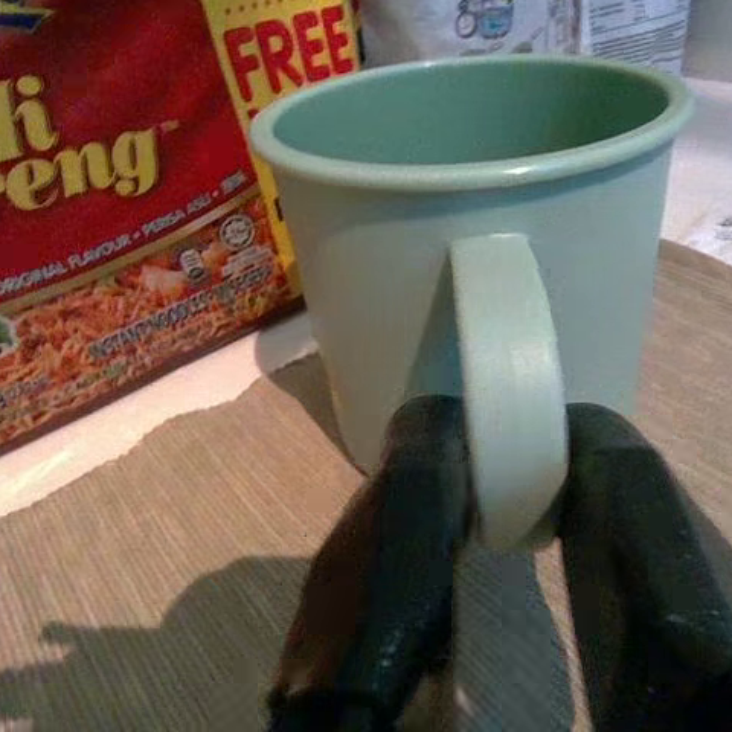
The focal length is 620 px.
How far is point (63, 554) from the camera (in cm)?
14.0
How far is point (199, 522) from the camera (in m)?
0.145
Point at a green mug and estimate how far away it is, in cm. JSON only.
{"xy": [471, 202], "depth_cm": 9.4}
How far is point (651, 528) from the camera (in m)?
0.065
